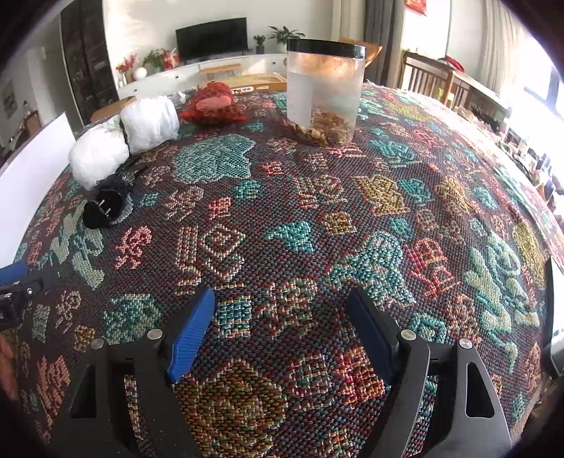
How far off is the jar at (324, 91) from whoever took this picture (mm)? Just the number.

182

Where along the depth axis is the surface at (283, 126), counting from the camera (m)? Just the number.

0.263

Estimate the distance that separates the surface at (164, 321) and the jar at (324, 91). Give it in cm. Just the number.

23.2

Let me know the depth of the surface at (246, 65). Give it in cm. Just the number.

203.0

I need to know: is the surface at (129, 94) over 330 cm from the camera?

No.

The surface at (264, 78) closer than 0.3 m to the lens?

No.

